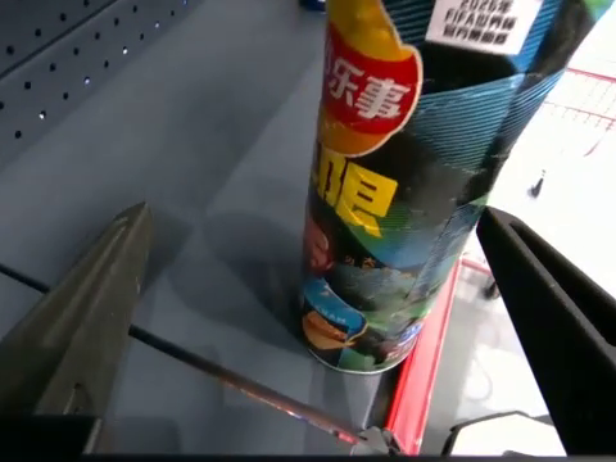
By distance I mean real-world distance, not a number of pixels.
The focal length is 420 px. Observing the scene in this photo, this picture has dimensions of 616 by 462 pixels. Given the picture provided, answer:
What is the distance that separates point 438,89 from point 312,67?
13.03 inches

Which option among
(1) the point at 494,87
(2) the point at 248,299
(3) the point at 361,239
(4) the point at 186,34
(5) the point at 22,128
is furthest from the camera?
(4) the point at 186,34

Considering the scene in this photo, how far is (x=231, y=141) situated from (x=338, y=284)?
0.677ft

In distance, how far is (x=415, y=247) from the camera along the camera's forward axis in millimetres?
135

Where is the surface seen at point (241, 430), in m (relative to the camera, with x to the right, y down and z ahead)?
(-0.032, 0.097, 0.200)

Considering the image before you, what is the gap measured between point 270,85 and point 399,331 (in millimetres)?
278

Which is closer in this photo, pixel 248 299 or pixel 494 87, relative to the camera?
pixel 494 87

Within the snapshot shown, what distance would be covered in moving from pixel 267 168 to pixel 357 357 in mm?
165

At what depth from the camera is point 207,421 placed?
0.202 meters

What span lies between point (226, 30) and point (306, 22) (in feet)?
0.283

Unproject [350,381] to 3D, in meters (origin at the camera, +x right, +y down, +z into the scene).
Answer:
(0.022, 0.078, 0.216)

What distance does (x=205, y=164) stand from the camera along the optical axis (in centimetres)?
31.3

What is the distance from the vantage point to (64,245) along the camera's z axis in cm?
26.3

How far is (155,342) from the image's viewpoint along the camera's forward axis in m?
0.227

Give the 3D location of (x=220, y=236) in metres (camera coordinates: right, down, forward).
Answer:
(-0.058, 0.004, 0.271)

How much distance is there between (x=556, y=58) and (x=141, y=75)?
38.3 cm

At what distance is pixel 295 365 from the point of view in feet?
0.723

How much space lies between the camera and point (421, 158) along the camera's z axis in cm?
10.9

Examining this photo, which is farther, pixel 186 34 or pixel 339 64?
pixel 186 34

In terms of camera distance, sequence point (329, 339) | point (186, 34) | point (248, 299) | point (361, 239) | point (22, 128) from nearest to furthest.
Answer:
point (361, 239) → point (329, 339) → point (248, 299) → point (22, 128) → point (186, 34)

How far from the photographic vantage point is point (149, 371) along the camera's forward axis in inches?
8.51

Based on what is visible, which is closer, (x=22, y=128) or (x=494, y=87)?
(x=494, y=87)

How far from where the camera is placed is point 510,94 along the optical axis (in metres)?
0.095
